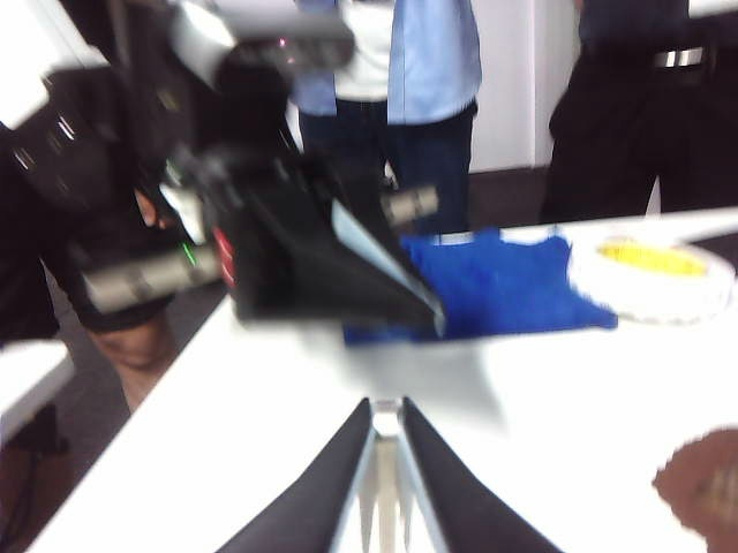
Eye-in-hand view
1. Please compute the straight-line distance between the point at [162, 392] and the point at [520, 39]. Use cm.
266.7 centimetres
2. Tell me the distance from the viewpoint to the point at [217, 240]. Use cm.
20.6 centimetres
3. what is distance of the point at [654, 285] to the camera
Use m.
0.379 metres
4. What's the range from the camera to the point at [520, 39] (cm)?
258.2 centimetres
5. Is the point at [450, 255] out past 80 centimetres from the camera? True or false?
False
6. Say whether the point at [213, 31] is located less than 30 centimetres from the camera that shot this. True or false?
True
